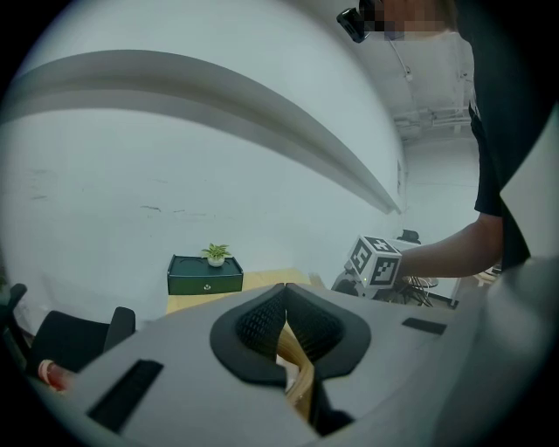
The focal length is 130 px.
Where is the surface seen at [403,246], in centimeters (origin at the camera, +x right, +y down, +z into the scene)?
(98.5, 19.7, 83.9)

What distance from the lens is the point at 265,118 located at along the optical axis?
0.53m

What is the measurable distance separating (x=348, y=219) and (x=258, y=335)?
1.18 m

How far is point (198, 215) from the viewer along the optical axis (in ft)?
1.47

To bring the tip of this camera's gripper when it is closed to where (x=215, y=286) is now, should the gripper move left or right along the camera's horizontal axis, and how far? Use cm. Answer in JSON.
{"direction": "left", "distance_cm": 23.1}

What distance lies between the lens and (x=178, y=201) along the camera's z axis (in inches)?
15.69

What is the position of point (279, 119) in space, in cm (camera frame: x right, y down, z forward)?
(-0.9, -49.1, 53.0)

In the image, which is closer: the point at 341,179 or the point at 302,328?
the point at 302,328

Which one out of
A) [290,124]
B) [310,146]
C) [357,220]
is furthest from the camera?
[357,220]

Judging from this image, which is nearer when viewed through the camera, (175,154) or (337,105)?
(175,154)

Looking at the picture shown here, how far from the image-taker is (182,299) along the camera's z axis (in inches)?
12.23

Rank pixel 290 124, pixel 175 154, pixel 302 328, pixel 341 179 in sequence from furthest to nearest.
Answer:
pixel 341 179
pixel 290 124
pixel 175 154
pixel 302 328

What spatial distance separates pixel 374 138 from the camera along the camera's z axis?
0.94 meters

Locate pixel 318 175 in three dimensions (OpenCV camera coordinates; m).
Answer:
(0.227, -0.296, 0.777)

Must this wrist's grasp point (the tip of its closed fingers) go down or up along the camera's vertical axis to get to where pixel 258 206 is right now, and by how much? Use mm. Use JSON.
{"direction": "up", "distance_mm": 126}

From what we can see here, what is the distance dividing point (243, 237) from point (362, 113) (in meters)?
1.26

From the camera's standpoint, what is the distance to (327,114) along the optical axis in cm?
54.3

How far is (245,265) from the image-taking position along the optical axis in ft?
1.95

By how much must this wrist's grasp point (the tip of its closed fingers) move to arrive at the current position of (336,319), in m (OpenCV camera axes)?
(0.021, -0.001, -0.052)

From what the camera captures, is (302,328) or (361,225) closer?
(302,328)

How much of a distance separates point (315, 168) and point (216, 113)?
597 millimetres

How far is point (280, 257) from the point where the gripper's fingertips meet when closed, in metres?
0.62

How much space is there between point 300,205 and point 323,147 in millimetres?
399

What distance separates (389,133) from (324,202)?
1.69 meters

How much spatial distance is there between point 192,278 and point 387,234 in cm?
273.7

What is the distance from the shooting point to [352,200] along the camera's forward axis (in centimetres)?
107.7

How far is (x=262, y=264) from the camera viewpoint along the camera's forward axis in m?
0.65
